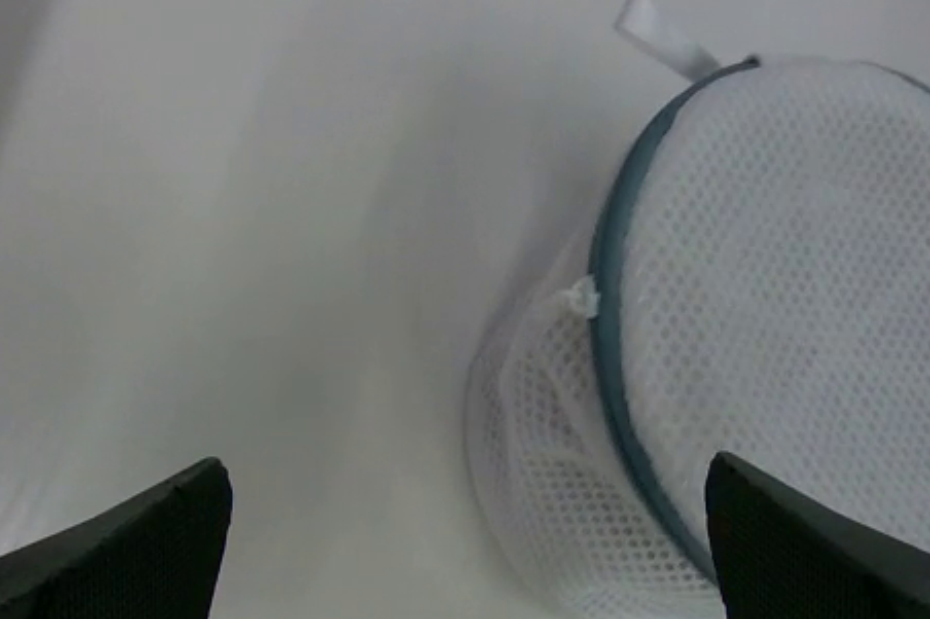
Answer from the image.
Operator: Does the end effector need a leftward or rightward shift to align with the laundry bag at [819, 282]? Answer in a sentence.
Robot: In this image, the laundry bag at [819, 282] sits on the gripper's right.
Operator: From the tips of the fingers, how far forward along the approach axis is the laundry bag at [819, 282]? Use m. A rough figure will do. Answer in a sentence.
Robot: In the gripper's forward direction, the gap from the tips to the laundry bag at [819, 282] measures 0.07 metres.
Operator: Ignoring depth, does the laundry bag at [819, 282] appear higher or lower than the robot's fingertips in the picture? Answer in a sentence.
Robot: The laundry bag at [819, 282] is higher in the picture.
